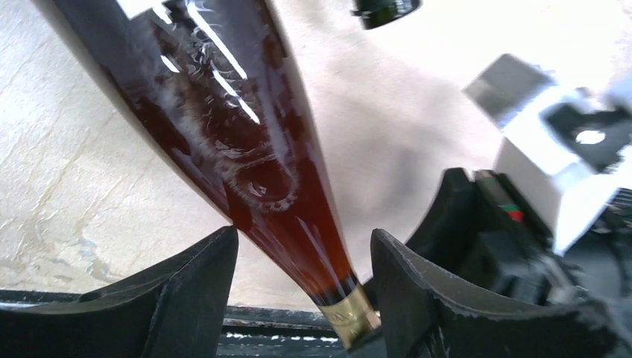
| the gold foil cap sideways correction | right: 2.6 cm |
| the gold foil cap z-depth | 18.5 cm |
